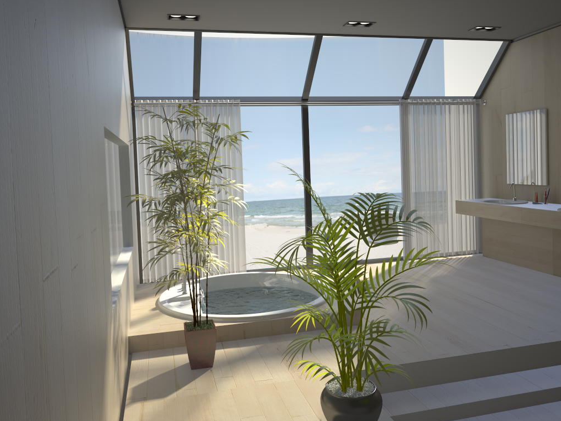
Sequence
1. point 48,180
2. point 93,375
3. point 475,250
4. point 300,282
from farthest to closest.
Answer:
point 475,250
point 300,282
point 93,375
point 48,180

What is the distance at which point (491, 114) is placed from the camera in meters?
6.39

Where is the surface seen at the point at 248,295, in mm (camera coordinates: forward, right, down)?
(4979, -322, 853)

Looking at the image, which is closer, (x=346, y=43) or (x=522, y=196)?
(x=522, y=196)

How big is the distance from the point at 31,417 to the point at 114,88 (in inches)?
104

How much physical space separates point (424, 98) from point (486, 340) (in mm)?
3741

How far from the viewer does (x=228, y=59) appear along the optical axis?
15.8 m

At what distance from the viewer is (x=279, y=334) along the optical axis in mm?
3880

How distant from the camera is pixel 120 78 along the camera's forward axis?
3.85 m

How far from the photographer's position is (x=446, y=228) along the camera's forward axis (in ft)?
21.3

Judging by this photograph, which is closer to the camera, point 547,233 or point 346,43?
point 547,233

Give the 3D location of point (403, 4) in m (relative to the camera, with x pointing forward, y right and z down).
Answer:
(4.40, 1.14, -1.89)

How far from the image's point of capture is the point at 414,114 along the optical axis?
6.32 m

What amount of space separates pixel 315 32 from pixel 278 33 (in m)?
0.42

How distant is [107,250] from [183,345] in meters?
1.49

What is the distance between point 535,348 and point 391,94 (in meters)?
13.8

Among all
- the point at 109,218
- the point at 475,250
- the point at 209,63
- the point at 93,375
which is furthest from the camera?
the point at 209,63

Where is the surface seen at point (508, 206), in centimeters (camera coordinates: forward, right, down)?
(546, 254, -4)

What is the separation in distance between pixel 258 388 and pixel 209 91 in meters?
13.9

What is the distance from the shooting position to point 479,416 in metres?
3.08

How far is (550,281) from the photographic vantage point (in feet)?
17.0

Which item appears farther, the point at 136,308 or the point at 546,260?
the point at 546,260

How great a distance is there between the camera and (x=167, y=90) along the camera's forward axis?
15.3 metres
